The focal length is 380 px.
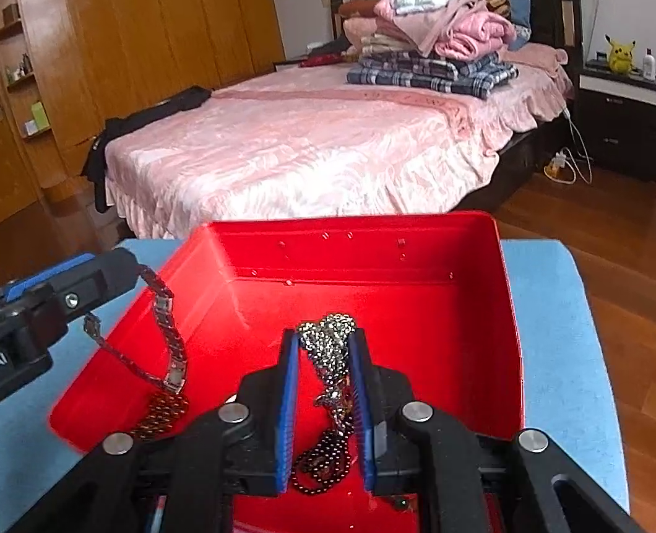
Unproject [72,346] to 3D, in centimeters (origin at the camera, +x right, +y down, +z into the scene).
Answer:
(-26.3, 8.7, 32.3)

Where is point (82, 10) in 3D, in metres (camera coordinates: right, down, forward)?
(-1.926, -1.955, 1.990)

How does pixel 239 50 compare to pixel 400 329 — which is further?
pixel 239 50

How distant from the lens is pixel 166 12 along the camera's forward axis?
247.8cm

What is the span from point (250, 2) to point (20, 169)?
2.66 meters

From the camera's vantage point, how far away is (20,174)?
8.207 ft

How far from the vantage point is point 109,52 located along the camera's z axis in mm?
2312

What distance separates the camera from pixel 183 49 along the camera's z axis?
2733mm

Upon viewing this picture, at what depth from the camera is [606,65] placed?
4.268 ft

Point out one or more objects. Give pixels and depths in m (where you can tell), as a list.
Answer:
- tray floor (416, 316): 0.288 m
- dark bead strand (324, 459)
- metal band (174, 344)
- bunched silver chain (329, 338)

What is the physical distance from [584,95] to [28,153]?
3860 mm

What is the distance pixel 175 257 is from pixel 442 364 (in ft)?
0.72

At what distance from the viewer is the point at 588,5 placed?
129.5 cm

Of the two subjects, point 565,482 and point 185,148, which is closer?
point 565,482

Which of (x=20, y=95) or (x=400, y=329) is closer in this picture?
(x=400, y=329)

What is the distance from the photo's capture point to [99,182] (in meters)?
1.65

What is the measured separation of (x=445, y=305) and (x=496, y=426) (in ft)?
0.43

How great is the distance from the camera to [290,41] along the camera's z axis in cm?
322.9
